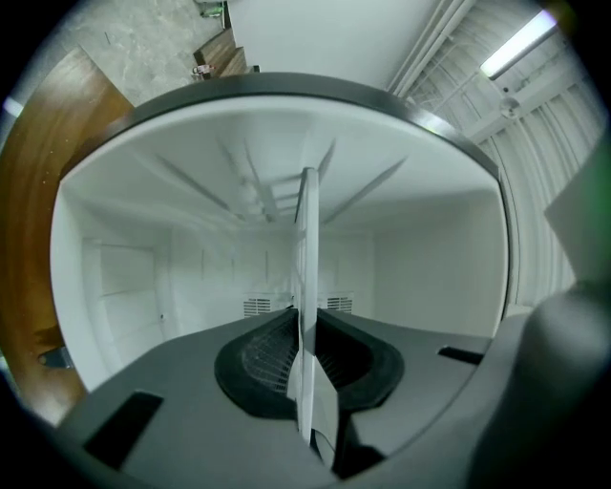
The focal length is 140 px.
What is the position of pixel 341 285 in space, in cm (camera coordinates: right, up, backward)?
(6.0, -7.2, -23.7)

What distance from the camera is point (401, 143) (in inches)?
2.38

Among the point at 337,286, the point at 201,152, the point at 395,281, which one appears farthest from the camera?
the point at 337,286

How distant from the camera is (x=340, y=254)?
0.239 metres

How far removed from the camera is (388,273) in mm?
214

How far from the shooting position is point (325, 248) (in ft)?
0.778

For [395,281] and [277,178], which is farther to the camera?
[395,281]

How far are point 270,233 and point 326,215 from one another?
11.1cm

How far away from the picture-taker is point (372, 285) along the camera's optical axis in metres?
0.241

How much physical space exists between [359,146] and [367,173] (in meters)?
0.028

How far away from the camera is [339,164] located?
0.085 m

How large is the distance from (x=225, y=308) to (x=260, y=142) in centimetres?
25.1

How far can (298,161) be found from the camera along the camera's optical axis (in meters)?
0.083

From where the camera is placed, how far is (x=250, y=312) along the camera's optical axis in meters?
0.221

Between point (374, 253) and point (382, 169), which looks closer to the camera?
point (382, 169)

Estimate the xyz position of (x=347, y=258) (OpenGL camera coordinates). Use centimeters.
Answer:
(7.1, -2.7, -24.0)

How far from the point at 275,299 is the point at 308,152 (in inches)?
8.52
